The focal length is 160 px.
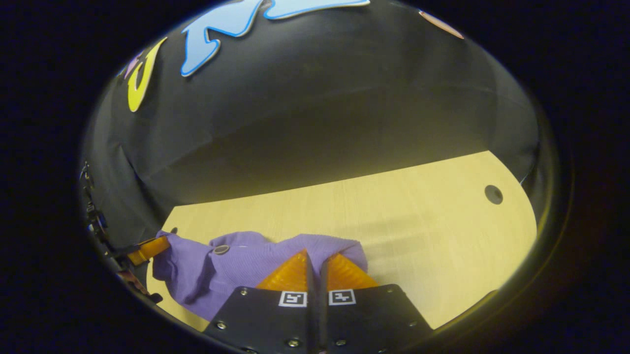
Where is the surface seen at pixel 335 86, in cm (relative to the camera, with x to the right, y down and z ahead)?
(3.1, -16.2, 19.8)

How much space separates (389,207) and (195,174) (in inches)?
18.24

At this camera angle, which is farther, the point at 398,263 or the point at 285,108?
the point at 285,108

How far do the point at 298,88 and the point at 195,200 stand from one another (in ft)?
1.595

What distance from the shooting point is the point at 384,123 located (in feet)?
0.786

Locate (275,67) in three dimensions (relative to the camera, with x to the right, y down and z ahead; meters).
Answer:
(-0.060, -0.195, 0.175)

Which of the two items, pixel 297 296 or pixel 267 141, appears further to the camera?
pixel 267 141

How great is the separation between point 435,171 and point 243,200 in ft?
1.480

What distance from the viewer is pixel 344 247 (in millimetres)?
129

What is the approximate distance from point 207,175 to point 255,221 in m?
0.197

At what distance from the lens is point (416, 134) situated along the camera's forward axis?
24.8 centimetres

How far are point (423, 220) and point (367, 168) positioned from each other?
163 mm

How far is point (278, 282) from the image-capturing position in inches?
3.17

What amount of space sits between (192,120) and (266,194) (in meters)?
0.265

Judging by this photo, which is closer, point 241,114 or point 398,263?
point 398,263

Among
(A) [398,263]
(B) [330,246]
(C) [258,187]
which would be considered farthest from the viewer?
(C) [258,187]

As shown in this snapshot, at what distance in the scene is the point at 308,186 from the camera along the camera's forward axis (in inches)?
13.93

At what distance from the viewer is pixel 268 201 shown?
13.37 inches

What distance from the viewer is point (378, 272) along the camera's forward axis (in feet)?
0.529

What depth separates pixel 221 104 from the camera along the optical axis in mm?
218

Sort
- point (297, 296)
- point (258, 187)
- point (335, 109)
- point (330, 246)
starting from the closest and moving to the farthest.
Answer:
point (297, 296)
point (330, 246)
point (335, 109)
point (258, 187)

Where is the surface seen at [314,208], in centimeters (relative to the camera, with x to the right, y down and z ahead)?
(-0.3, 5.7, 28.9)

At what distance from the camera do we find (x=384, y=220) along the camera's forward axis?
0.224 metres
